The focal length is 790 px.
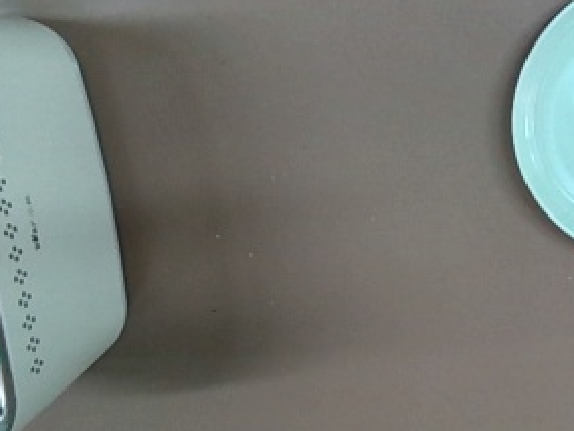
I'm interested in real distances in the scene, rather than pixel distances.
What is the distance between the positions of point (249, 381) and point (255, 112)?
206 millimetres

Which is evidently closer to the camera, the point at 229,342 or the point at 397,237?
the point at 397,237

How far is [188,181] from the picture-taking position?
59.1cm

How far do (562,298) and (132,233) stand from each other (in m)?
0.322

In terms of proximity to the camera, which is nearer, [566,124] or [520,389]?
[566,124]

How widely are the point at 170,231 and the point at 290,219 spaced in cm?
8.9

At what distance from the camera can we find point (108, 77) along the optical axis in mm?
585

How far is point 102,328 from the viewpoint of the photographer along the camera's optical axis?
562 millimetres

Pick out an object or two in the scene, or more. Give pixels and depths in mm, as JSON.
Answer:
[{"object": "toaster", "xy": [33, 237], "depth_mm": 477}]

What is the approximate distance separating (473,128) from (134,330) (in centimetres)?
29.7

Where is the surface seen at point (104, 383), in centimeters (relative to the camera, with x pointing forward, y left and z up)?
(63.9, 13.6, -12.8)

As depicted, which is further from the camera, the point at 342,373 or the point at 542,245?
the point at 342,373

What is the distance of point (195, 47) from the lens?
0.568 meters

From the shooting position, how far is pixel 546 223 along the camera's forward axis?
1.802 feet

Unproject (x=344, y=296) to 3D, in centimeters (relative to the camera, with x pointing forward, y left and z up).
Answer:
(58.9, -4.4, -6.0)

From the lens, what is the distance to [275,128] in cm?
57.1

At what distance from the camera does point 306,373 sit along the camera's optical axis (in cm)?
60.9

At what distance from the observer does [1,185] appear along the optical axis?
0.454m
